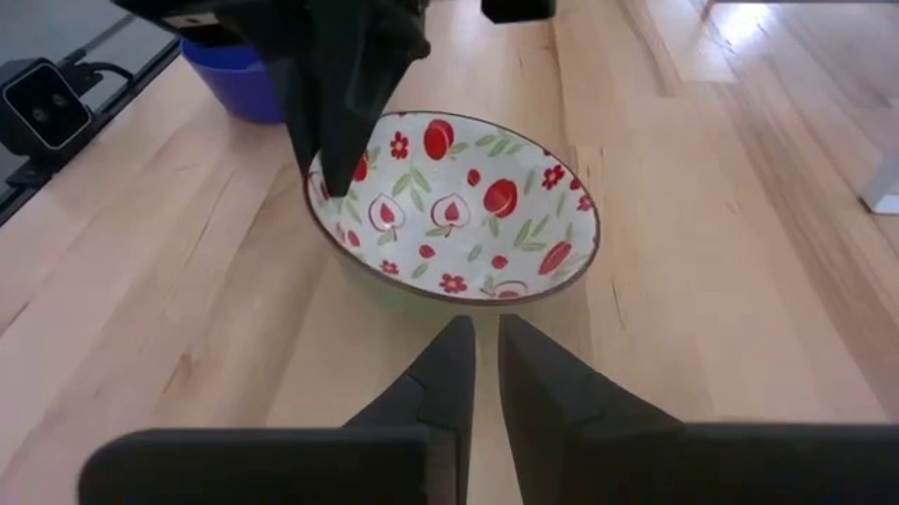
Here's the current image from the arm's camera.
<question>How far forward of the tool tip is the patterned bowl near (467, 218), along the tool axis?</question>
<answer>12.2 centimetres</answer>
